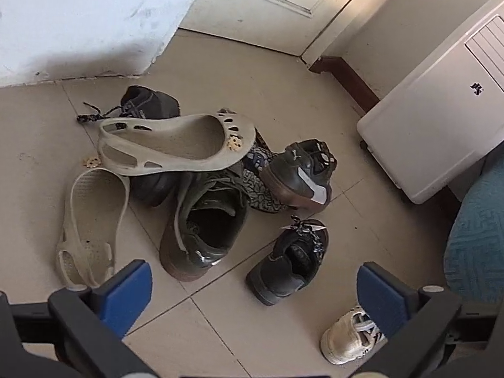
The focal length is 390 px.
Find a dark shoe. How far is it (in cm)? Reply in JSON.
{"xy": [293, 262], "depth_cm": 62.7}
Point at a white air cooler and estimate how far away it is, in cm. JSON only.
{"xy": [497, 67], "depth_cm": 93.0}
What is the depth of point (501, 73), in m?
0.93
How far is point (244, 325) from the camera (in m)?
0.58
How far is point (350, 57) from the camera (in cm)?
148.7
